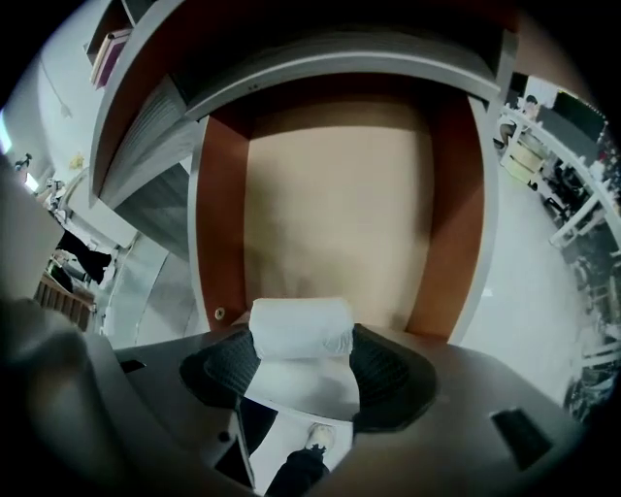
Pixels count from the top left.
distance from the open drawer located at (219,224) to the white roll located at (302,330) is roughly 3.9 inches
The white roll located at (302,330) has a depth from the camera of 3.0 inches.
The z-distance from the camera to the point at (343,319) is 3.2 inches.
